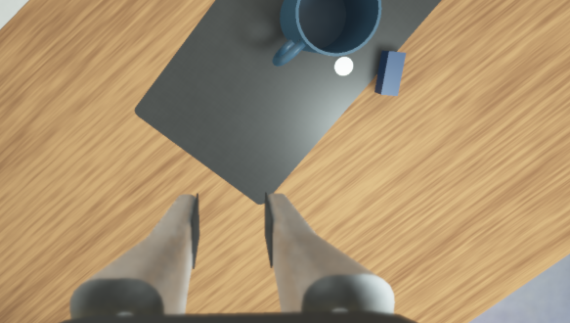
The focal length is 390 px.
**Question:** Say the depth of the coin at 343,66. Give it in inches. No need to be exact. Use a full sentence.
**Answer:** The range from the camera to the coin at 343,66 is 21 inches.

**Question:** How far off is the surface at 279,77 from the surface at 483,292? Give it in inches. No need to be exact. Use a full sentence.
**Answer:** The surface at 483,292 and the surface at 279,77 are 19 inches apart.

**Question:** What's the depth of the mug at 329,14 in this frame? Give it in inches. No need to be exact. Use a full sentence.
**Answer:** Measured from the camera, the mug at 329,14 is 19 inches away.

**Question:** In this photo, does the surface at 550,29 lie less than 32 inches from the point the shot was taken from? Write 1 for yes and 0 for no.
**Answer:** 1

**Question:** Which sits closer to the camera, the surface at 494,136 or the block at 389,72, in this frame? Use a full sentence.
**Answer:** Between the surface at 494,136 and the block at 389,72, the one more in the foreground is the block at 389,72.

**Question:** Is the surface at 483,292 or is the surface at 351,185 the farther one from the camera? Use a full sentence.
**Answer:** Comparing the surface at 351,185 and the surface at 483,292, the more distant object is the surface at 483,292.

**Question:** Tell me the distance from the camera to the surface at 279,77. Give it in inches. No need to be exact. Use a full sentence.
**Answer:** Measured from the camera, the surface at 279,77 is 20 inches away.

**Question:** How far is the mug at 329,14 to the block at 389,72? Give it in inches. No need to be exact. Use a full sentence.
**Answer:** The estimated distance from the block at 389,72 to the mug at 329,14 is 4 inches.

